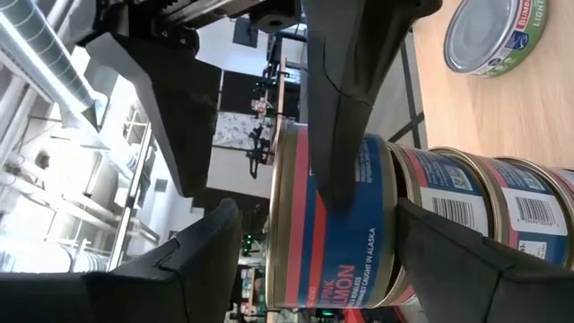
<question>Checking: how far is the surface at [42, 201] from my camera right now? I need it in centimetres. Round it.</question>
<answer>I'd estimate 247 cm.</answer>
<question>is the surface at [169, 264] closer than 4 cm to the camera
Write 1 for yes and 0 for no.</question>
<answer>0</answer>
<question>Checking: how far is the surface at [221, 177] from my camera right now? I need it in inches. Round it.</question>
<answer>Roughly 148 in.</answer>
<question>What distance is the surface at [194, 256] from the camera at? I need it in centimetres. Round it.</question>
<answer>I'd say 6 cm.</answer>
